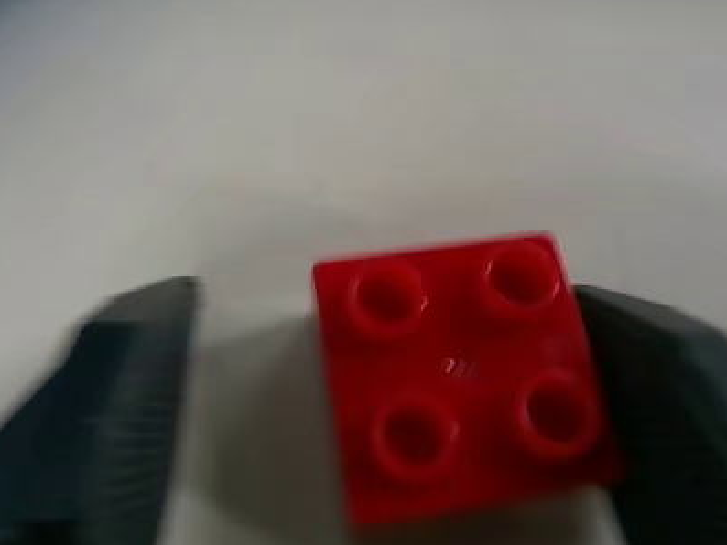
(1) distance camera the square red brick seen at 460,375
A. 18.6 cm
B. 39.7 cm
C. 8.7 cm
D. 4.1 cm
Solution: C
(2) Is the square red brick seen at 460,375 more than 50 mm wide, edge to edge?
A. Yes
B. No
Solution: B
